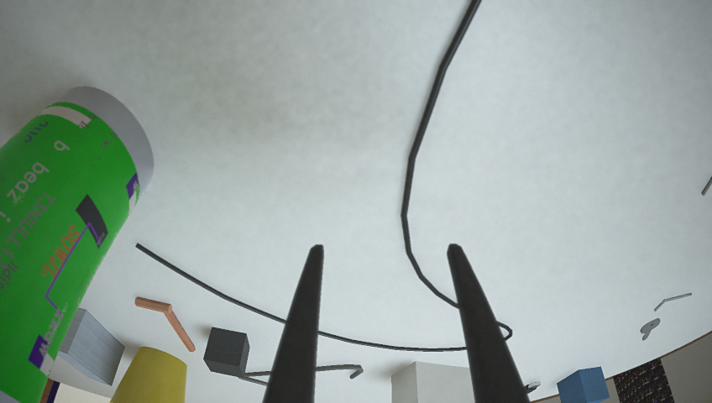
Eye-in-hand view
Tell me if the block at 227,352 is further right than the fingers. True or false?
False.
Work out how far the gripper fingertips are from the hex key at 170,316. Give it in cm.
21.2
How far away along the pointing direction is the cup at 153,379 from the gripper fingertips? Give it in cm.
1.9
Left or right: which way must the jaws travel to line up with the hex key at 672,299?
right
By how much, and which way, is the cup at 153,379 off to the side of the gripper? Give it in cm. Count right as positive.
-21.7
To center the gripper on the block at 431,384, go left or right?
right
